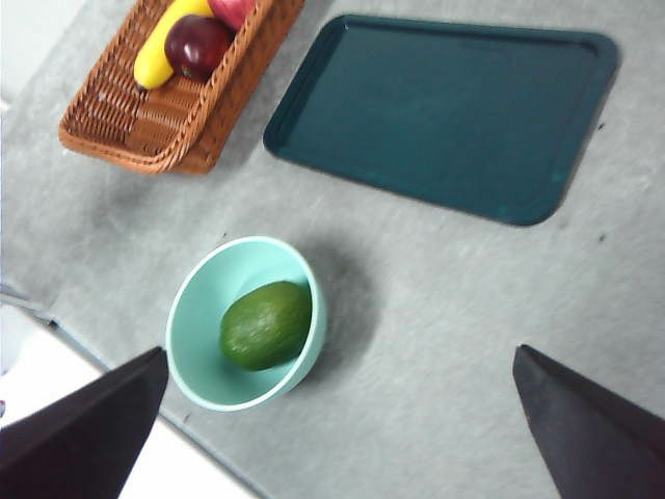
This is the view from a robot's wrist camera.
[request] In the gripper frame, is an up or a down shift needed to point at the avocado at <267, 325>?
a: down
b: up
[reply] a
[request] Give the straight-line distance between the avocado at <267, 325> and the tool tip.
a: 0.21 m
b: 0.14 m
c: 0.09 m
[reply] a
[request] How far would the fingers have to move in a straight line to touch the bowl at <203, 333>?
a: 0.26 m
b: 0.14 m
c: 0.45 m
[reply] a
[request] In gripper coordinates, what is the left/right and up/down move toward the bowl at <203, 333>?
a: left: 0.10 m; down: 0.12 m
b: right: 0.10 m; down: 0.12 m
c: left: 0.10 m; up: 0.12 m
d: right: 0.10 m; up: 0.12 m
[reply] a
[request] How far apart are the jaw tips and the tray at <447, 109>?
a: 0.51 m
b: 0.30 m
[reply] b
